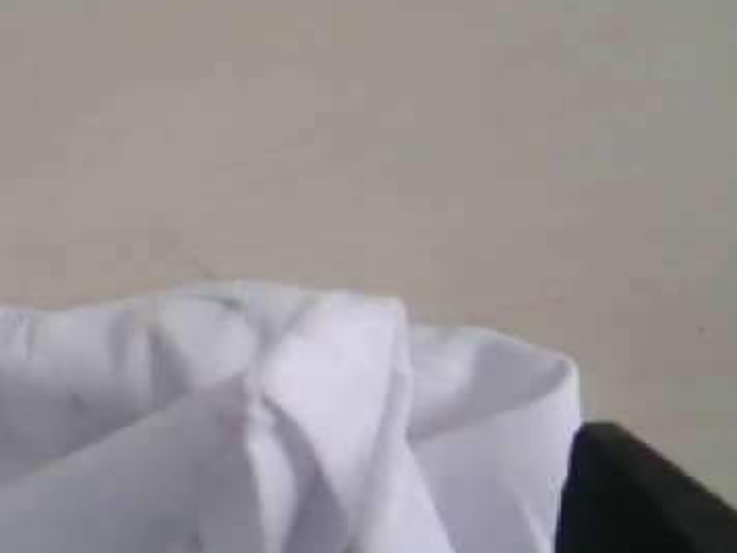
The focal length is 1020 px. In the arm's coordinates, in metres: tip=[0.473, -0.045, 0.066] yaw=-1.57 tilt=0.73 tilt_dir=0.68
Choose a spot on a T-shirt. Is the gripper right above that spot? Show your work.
T-shirt: at (286, 404)
Spot straight below the gripper: (413, 501)
Error right in the image: about -0.017 m
Error up in the image: about 0.014 m
Image right, in the arm's axes = (cos(yaw), sin(yaw)) = (cos(-1.57), sin(-1.57)) = (0.001, -1.000)
Image up, in the arm's axes = (-sin(yaw), cos(yaw)) = (1.000, 0.001)
Move = error right * image right + error up * image up = -0.017 * (0.001, -1.000) + 0.014 * (1.000, 0.001) = (0.014, 0.017) m
Target = tip + move = (0.473, -0.045) + (0.014, 0.017) = (0.487, -0.028) m
Length of the move = sqrt(0.014^2 + 0.017^2) = 0.022 m
Lined up (within 0.02 m)? 0.022 >= 0.02, so no
